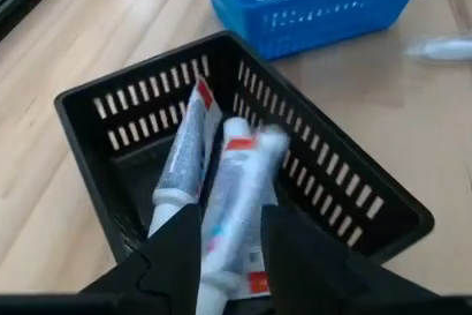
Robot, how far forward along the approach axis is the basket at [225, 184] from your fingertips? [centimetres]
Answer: 8.6 centimetres.
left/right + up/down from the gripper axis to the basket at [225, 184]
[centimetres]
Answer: Right 0.3 centimetres, then down 2.5 centimetres.
